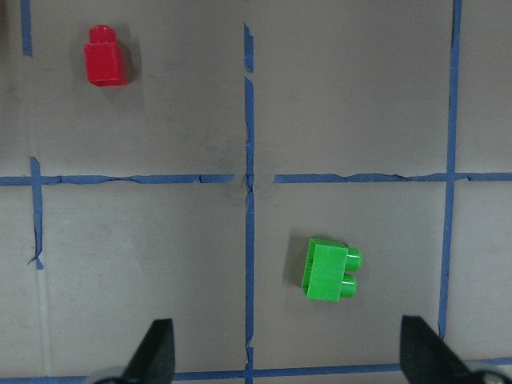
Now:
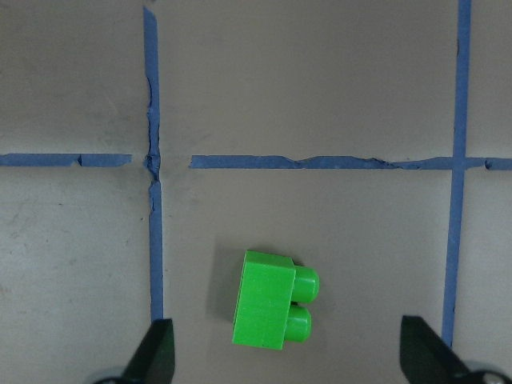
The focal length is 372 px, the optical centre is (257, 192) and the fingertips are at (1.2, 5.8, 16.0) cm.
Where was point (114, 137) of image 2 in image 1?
[223, 163]
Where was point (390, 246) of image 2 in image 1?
[405, 232]
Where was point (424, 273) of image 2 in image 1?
[428, 250]
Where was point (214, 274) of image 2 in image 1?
[288, 254]
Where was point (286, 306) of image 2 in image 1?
[342, 273]
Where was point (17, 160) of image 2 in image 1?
[157, 179]
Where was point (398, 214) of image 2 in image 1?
[411, 211]
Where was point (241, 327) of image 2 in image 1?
[312, 287]
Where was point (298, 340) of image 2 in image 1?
[347, 296]
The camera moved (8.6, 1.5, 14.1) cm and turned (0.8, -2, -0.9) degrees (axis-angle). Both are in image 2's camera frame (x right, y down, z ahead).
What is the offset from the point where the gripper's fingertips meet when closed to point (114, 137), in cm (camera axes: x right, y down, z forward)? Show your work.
Same point in image 1: (223, 163)
Lens distortion: small
Without the rotation = (223, 163) rotated by (-0.8, 2, 0.9) degrees = (237, 168)
Shift in x = 237 − 114 = 123 px
Pixels from centre = 237 − 257 = -20 px
Depth = (focal length × move right − pixels from centre × move ahead) ÷ shift = (372 × 8.6 − (-20) × 14.1) ÷ 123 = (3199.2 − (-282)) ÷ 123 = 3481.2 ÷ 123 = 28.3 cm
Right of the camera = (x − centre x) × depth ÷ focal length = (114 − 257) × 28.3 ÷ 372 = -10.9 cm
Down from the camera = (y − centre y) × depth ÷ focal length = (137 − 192) × 28.3 ÷ 372 = -4.2 cm
From the fingertips = (right, down, depth) − fingertips = (-10.9, -4.2, 28.3) − (1.2, 5.8, 16.0) = (-12.1, -10.0, 12.3) cm
Between the fingers? no
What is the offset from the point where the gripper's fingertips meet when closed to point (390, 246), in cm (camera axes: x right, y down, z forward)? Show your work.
Same point in image 1: (405, 232)
Lens distortion: small
Without the rotation = (405, 232) rotated by (-0.8, 2, 0.9) degrees = (420, 240)
Shift in x = 420 − 390 = 30 px
Pixels from centre = 420 − 257 = 163 px
Depth = (focal length × move right − pixels from centre × move ahead) ÷ shift = (372 × 8.6 − 163 × 14.1) ÷ 30 = (3199.2 − 2298.3) ÷ 30 = 900.9 ÷ 30 = 30.0 cm
Right of the camera = (x − centre x) × depth ÷ focal length = (390 − 257) × 30.0 ÷ 372 = 10.7 cm
Down from the camera = (y − centre y) × depth ÷ focal length = (246 − 192) × 30.0 ÷ 372 = 4.4 cm
From the fingertips = (right, down, depth) − fingertips = (10.7, 4.4, 30.0) − (1.2, 5.8, 16.0) = (9.5, -1.4, 14.0) cm
Between the fingers? no
